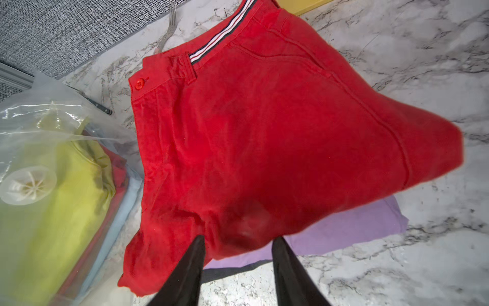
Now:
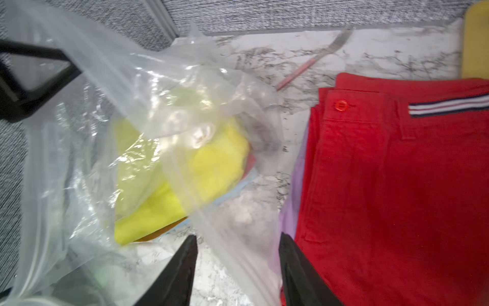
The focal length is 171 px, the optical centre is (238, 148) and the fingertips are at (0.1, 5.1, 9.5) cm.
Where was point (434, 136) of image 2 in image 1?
[209, 70]
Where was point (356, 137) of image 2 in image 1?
[156, 101]
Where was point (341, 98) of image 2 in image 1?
[137, 78]
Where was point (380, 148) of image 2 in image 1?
[172, 99]
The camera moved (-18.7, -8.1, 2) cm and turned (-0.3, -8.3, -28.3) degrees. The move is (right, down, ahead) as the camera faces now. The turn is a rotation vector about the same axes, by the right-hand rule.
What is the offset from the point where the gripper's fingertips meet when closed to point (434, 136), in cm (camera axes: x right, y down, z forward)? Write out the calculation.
Match in image 1: (209, 70)
Lens distortion: small
Without the rotation = (209, 70) rotated by (0.3, 8.3, 28.3) degrees = (274, 70)
Parallax in x = 274 - 434 = -160 px
Pixels from centre = 274 - 238 = 36 px
Depth = (focal length · move right - pixels from centre · move ahead) / parallax = (171 · (-18.7) - 36 · 2) / (-160) = (-3197.7 - 72) / (-160) = -3269.7 / (-160) = 20.4 cm
Right of the camera = (x - centre x) · depth / focal length = (434 - 238) · 20.4 / 171 = 23.4 cm
Down from the camera = (y - centre y) · depth / focal length = (136 - 148) · 20.4 / 171 = -1.4 cm
Offset = (right, down, depth) - fingertips = (23.4, -1.4, 20.4) - (0.1, 5.1, 9.5) = (23.3, -6.5, 10.9) cm
Between the fingers? no
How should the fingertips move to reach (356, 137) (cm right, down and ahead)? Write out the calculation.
Match in image 1: (156, 101)
Lens distortion: small
Without the rotation = (156, 101) rotated by (0.3, 8.3, 28.3) degrees = (214, 76)
Parallax in x = 214 - 356 = -142 px
Pixels from centre = 214 - 238 = -24 px
Depth = (focal length · move right - pixels from centre · move ahead) / parallax = (171 · (-18.7) - (-24) · 2) / (-142) = (-3197.7 - (-48)) / (-142) = -3149.7 / (-142) = 22.2 cm
Right of the camera = (x - centre x) · depth / focal length = (356 - 238) · 22.2 / 171 = 15.3 cm
Down from the camera = (y - centre y) · depth / focal length = (137 - 148) · 22.2 / 171 = -1.4 cm
Offset = (right, down, depth) - fingertips = (15.3, -1.4, 22.2) - (0.1, 5.1, 9.5) = (15.2, -6.5, 12.7) cm
Between the fingers? no
